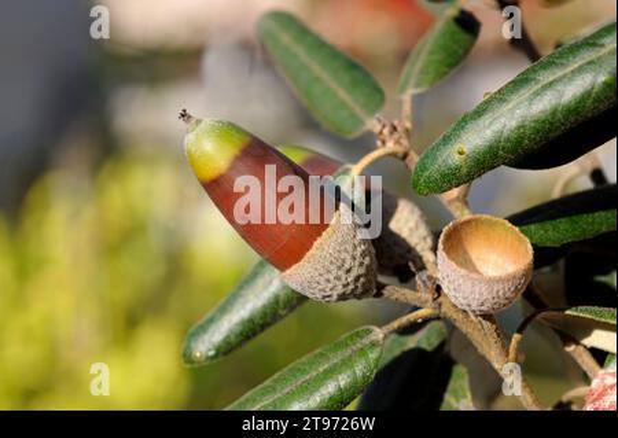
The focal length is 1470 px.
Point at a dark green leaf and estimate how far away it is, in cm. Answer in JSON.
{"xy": [320, 376], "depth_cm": 18.8}
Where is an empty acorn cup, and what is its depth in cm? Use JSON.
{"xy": [484, 264], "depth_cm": 17.3}
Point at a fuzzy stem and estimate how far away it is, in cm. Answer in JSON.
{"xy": [409, 320], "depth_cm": 18.5}
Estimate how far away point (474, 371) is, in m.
0.22
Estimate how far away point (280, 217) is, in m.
0.17
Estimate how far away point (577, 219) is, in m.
0.19
